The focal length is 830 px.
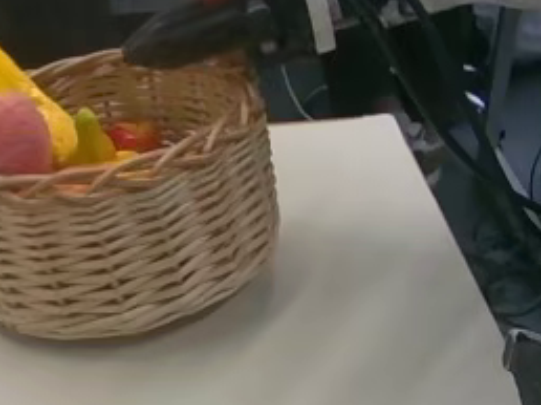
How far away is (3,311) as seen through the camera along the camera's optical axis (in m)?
0.45

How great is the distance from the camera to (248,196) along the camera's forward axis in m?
0.45

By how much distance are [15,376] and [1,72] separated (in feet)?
0.58

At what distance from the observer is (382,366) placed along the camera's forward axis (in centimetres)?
43.3

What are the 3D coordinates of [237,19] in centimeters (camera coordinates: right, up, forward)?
(-1.7, 8.9, 42.3)

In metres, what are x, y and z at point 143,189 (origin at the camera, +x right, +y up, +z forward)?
(-0.062, 0.006, 0.402)

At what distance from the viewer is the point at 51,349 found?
0.45 metres

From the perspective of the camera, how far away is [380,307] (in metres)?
0.48

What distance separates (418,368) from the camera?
0.43 meters

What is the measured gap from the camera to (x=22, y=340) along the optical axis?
0.46 meters

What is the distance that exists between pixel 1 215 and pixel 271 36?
0.16 meters

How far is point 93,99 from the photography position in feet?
1.84

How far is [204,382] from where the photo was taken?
1.379 ft

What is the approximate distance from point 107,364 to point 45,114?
0.463 ft

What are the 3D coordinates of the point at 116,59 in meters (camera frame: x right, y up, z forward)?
(-0.102, 0.094, 0.551)
